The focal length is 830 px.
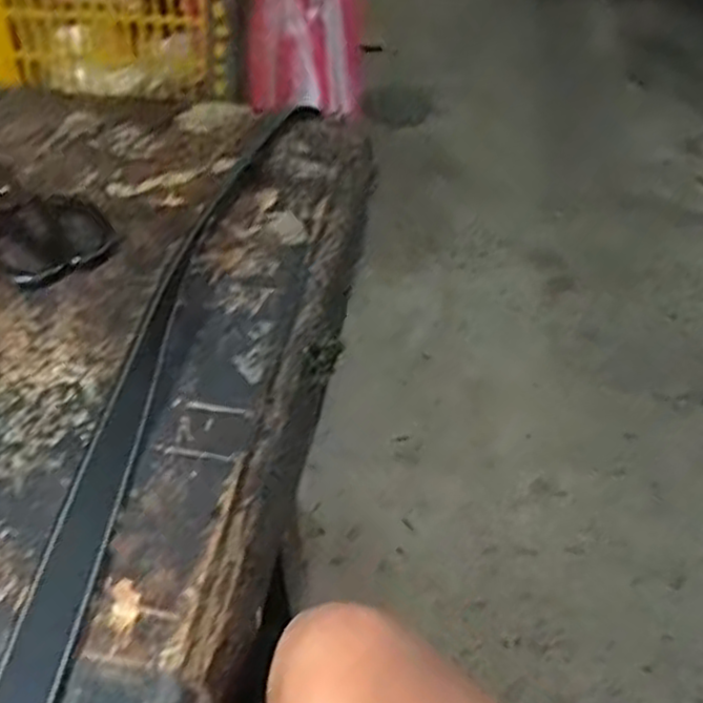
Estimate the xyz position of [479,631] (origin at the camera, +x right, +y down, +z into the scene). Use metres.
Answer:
(0.202, 0.440, 1.265)

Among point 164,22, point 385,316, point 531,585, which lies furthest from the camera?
point 385,316

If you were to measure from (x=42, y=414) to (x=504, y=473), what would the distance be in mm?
1094

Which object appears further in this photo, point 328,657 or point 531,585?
point 531,585

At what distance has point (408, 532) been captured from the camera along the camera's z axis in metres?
1.409

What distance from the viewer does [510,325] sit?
5.994 ft

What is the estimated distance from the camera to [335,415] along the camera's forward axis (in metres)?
1.464

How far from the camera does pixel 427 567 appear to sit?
1358 millimetres

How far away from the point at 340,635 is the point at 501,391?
1.372 meters

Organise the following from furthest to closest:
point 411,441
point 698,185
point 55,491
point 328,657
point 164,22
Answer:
point 698,185, point 411,441, point 164,22, point 55,491, point 328,657

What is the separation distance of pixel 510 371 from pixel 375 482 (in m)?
0.465

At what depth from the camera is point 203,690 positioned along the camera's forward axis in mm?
417

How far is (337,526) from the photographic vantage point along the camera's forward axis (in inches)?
54.99

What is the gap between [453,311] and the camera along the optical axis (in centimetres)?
187.7

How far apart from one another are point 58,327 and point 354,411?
92.5cm

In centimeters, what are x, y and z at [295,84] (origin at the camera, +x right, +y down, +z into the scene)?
(-6.3, -29.0, 94.9)

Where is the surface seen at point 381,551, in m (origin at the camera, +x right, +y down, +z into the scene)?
(0.052, 0.343, 1.387)

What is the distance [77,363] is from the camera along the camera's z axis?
1.900ft

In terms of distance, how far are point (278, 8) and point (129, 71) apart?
20.8 centimetres

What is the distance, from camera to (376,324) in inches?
73.52

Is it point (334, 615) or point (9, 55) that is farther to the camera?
point (9, 55)

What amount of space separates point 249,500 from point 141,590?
95mm

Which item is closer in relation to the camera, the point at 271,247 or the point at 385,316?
the point at 271,247
